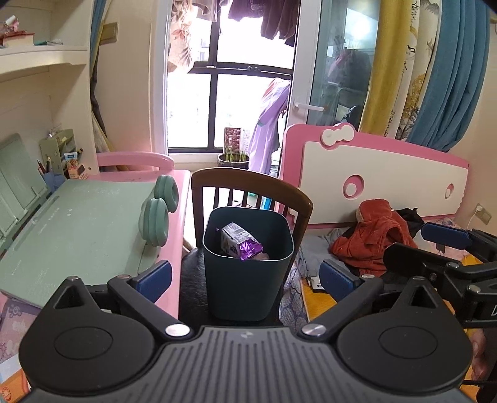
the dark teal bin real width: 19.4 centimetres
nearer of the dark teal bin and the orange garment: the dark teal bin
